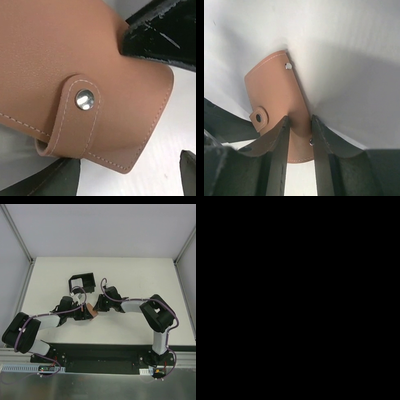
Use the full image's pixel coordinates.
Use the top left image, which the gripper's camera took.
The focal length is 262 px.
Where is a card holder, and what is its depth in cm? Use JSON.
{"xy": [44, 62], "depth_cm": 10.8}
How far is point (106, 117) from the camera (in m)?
0.132
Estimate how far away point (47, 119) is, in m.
0.114
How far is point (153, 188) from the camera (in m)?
0.202
